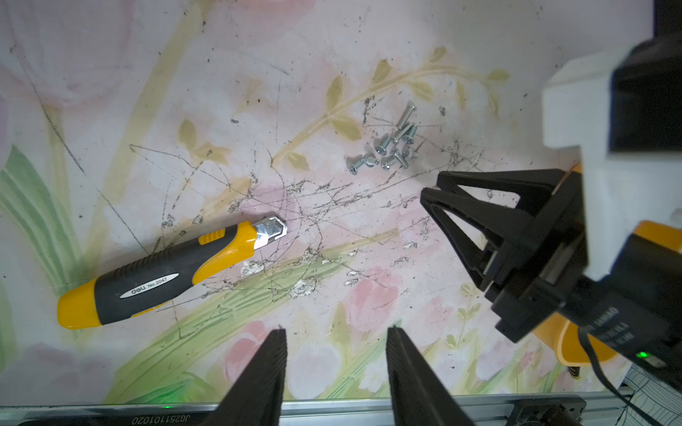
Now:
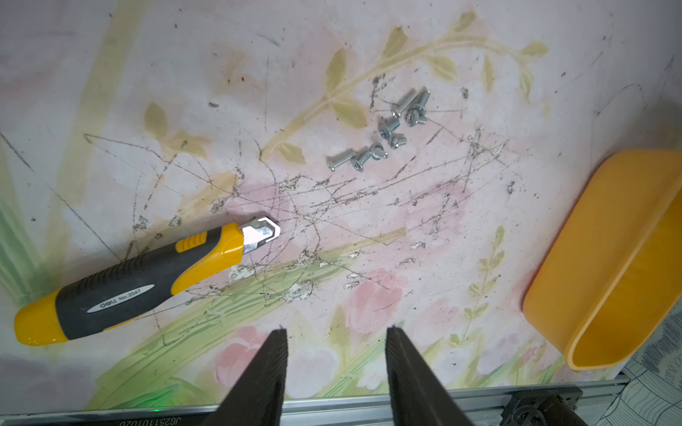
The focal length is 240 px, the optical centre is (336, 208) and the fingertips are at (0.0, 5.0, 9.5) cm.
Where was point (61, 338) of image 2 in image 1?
[95, 323]
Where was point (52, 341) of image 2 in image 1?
[87, 325]
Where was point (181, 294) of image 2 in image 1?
[199, 287]
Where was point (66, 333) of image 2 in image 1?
[100, 317]
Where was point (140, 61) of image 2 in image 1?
[179, 87]
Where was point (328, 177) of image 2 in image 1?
[329, 182]
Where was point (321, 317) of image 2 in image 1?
[323, 314]
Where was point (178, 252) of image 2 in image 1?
[200, 244]
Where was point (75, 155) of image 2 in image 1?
[120, 162]
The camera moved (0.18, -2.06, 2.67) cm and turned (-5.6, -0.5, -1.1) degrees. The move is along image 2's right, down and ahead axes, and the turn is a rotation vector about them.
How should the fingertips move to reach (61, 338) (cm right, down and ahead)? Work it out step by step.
Match in image 1: (95, 323)
Lens distortion: small
With the camera's turn undone = (95, 323) rotated by (5.6, 0.5, 1.1) degrees = (107, 290)
Parallax in y = 290 - 338 = -48 px
Pixels from centre = 290 - 208 = 82 px
Depth = (focal length * move down - pixels from centre * move ahead) / parallax = (240 * (-2.06) - 82 * 2.67) / (-48) = (-494.4 - 218.94) / (-48) = -713.34 / (-48) = 14.9 cm
Right of the camera: about -17.2 cm
Down from the camera: about 7.6 cm
Offset = (right, down, depth) - fingertips = (-17.2, 7.6, 14.9) - (0.0, 5.0, 9.5) = (-17.2, 2.6, 5.4) cm
Would closing now pinch that exact spot? no
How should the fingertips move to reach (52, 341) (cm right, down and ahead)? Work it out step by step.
Match in image 1: (87, 325)
Lens distortion: small
With the camera's turn undone = (87, 325) rotated by (5.6, 0.5, 1.1) degrees = (99, 292)
Parallax in y = 292 - 341 = -49 px
Pixels from centre = 292 - 208 = 84 px
Depth = (focal length * move down - pixels from centre * move ahead) / parallax = (240 * (-2.06) - 84 * 2.67) / (-49) = (-494.4 - 224.28) / (-49) = -718.68 / (-49) = 14.7 cm
Right of the camera: about -17.5 cm
Down from the camera: about 7.7 cm
Offset = (right, down, depth) - fingertips = (-17.5, 7.7, 14.7) - (0.0, 5.0, 9.5) = (-17.5, 2.7, 5.2) cm
Would closing now pinch that exact spot? no
